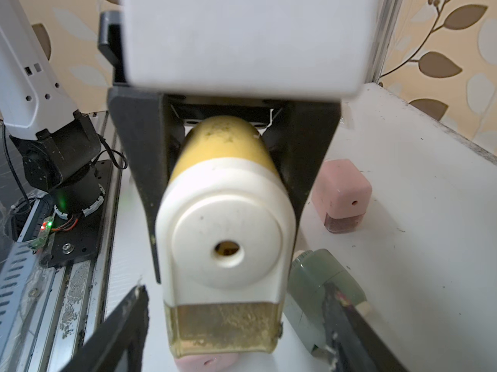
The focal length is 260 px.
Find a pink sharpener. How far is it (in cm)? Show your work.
Pixel: (342, 189)
Opposite edges: (328, 229), (352, 163)
Size in pixels = √((352 − 328)² + (229 − 163)²) = 70 px
Physical size ≈ 9.4 cm
Distance = focal length × physical size ÷ size in pixels = 260 × 9.4 ÷ 70 = 34.9 cm
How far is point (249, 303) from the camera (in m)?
0.092
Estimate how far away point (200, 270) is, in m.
0.079
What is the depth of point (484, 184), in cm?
44.2
